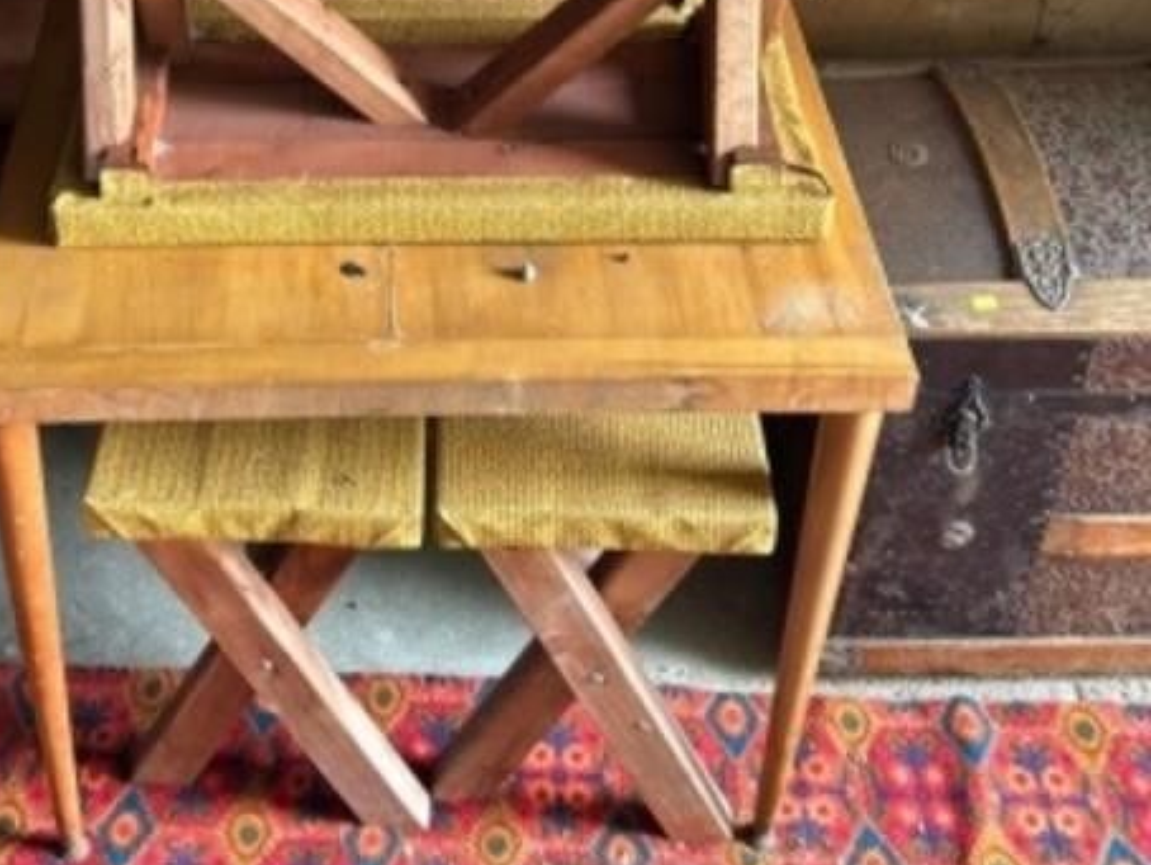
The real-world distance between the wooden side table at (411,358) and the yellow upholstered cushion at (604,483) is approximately 23.3 cm.
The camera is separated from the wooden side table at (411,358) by 201.5 cm.
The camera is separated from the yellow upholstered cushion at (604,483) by 215.4 cm.
